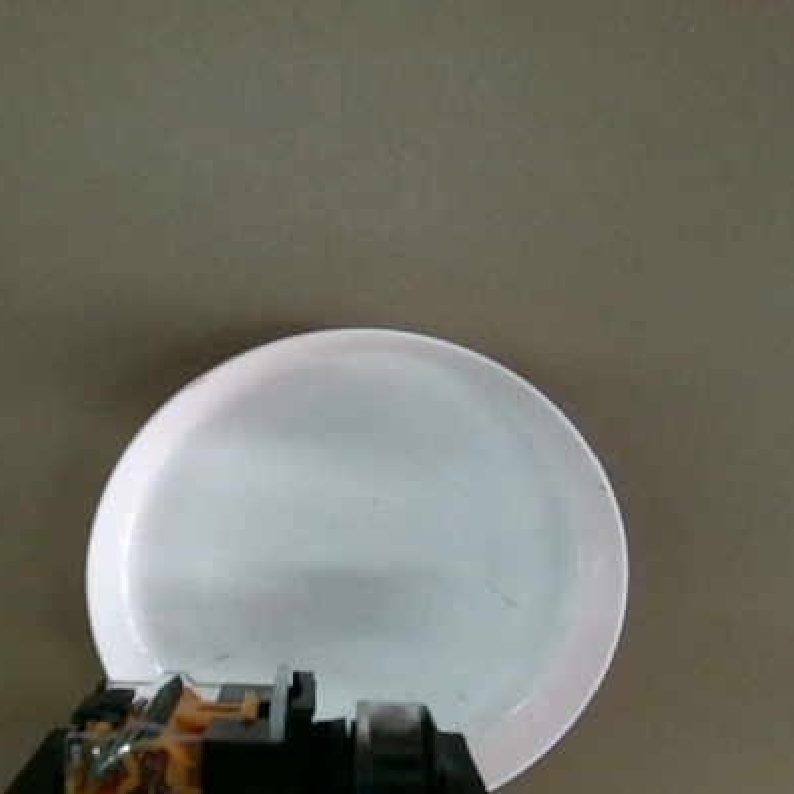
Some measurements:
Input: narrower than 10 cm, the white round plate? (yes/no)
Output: no
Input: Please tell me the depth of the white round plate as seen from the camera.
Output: Maybe 27.5 cm.
